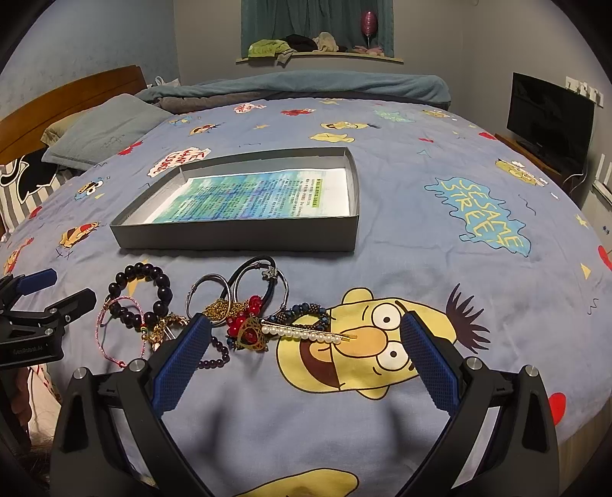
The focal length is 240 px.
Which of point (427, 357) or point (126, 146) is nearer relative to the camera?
point (427, 357)

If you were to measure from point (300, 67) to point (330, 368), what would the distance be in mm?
2448

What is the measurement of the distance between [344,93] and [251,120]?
599 mm

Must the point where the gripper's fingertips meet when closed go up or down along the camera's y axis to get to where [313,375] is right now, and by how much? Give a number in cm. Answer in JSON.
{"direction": "down", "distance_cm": 4.9}

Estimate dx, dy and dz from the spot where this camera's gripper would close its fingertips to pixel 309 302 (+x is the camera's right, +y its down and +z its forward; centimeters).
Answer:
(0.4, 0.4, 5.0)

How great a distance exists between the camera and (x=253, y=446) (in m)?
0.111

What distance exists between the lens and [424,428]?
4.18 inches

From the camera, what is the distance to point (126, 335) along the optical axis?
0.168 metres

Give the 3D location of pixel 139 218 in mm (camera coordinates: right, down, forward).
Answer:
(-236, -47, 278)

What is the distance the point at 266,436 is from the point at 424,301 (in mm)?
153

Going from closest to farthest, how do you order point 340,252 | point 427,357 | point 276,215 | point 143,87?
point 427,357
point 340,252
point 276,215
point 143,87

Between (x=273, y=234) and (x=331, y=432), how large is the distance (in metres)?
0.158

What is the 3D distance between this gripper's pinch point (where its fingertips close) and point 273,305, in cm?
5.6

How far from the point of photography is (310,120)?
622 millimetres

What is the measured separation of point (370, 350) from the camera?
0.486 ft

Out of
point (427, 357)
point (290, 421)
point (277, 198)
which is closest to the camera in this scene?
point (427, 357)

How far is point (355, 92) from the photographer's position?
972 millimetres

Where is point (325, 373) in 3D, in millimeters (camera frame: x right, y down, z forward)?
(15, 83, 144)

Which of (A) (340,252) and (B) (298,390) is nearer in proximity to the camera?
(B) (298,390)

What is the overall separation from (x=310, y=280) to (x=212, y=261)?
0.096m

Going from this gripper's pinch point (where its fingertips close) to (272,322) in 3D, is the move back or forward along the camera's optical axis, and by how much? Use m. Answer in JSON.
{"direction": "forward", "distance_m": 0.039}

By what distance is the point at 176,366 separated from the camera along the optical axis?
72 millimetres

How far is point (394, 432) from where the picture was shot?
10.9 centimetres

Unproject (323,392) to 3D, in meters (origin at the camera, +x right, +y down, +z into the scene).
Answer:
(0.014, 0.096, 0.138)

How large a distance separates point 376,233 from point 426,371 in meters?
0.161

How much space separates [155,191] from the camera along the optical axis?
12.34 inches

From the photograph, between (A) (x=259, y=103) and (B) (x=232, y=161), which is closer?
(B) (x=232, y=161)
